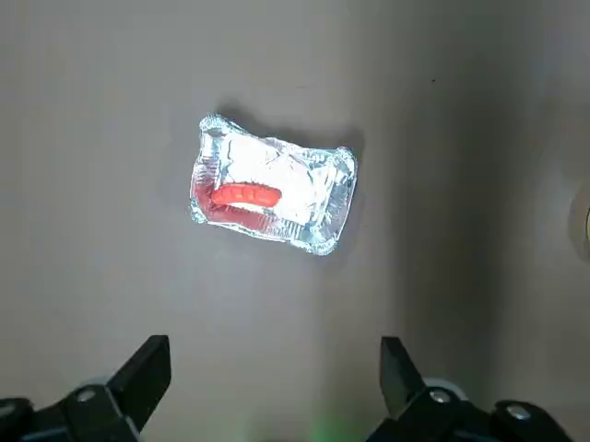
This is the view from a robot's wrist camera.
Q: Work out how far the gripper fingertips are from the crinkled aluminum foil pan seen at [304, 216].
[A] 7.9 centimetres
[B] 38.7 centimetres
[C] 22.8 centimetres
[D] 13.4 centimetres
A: [B] 38.7 centimetres
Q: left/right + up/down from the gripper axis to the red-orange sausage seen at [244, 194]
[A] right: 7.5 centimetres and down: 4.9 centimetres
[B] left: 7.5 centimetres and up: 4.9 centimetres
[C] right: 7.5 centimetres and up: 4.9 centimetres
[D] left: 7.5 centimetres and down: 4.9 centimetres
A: [B] left: 7.5 centimetres and up: 4.9 centimetres
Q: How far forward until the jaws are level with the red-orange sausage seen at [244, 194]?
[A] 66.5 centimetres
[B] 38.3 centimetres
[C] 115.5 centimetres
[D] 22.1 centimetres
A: [B] 38.3 centimetres
